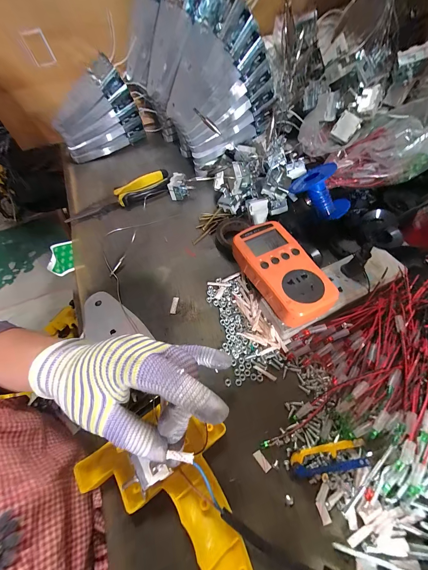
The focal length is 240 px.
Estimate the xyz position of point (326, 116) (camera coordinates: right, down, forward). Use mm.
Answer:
(177, -265, 371)

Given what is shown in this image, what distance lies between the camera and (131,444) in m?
0.172

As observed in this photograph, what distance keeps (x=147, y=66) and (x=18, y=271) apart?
4.310ft

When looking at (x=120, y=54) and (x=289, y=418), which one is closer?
(x=289, y=418)

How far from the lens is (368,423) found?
0.703 ft

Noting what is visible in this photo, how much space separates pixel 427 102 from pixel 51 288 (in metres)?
1.420

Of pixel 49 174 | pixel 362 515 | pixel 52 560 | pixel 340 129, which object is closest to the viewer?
pixel 52 560

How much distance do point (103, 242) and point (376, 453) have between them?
40.8cm

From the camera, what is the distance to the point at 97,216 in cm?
40.2

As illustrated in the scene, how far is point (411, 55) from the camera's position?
1.034ft

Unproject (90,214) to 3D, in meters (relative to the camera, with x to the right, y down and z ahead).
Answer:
(-0.209, -0.119, 0.398)

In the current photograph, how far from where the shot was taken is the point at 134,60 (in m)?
0.437

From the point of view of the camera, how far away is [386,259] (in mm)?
291

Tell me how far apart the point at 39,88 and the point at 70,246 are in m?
0.309

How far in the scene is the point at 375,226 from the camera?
1.090ft

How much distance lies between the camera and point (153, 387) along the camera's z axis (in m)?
0.153

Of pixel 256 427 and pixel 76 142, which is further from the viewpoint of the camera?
pixel 76 142

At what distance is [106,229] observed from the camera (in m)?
0.383

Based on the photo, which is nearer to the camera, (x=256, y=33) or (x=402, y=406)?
(x=402, y=406)

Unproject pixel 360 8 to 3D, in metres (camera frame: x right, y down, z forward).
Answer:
(0.262, -0.494, 0.420)

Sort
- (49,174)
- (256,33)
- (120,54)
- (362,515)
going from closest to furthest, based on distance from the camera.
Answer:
1. (362,515)
2. (256,33)
3. (120,54)
4. (49,174)

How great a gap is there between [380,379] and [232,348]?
0.479 ft

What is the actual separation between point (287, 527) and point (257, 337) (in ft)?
0.528
